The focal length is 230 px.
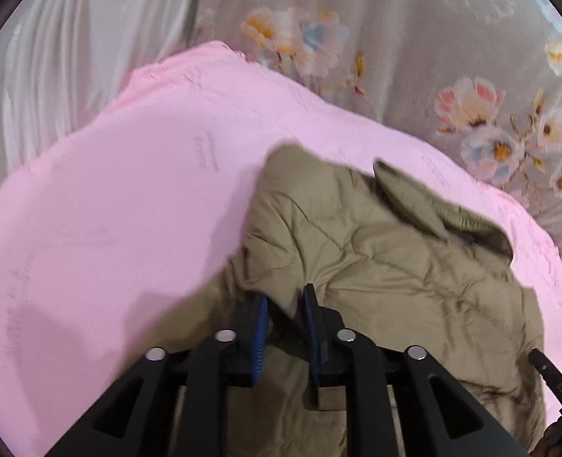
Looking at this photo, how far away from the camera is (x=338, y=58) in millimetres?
451

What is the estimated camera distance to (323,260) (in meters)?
0.16

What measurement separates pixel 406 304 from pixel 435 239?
0.12 m

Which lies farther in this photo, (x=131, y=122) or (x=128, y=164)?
(x=131, y=122)

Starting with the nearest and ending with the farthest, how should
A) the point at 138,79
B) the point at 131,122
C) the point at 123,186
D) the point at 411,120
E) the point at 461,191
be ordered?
the point at 123,186 < the point at 131,122 < the point at 138,79 < the point at 461,191 < the point at 411,120

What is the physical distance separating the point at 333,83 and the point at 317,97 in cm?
6.2

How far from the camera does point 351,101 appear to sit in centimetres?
52.9

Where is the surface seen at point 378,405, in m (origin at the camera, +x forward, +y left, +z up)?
(0.043, -0.025, -0.046)

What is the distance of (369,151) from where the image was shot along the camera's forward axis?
41.8 cm

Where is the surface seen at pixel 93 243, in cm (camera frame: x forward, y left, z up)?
(16.1, 17.1, -1.3)

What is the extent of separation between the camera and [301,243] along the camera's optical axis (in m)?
0.16

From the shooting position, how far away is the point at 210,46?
1.542 ft

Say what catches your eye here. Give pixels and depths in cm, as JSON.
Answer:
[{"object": "khaki jacket", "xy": [399, 257], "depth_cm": 18.8}, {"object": "pink sheet", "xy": [115, 212], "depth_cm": 19.1}]

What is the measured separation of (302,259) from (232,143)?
22.6 centimetres

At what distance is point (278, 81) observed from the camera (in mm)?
462

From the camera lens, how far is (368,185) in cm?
25.4

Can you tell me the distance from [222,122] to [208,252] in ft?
0.76

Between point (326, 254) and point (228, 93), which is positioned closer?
point (326, 254)
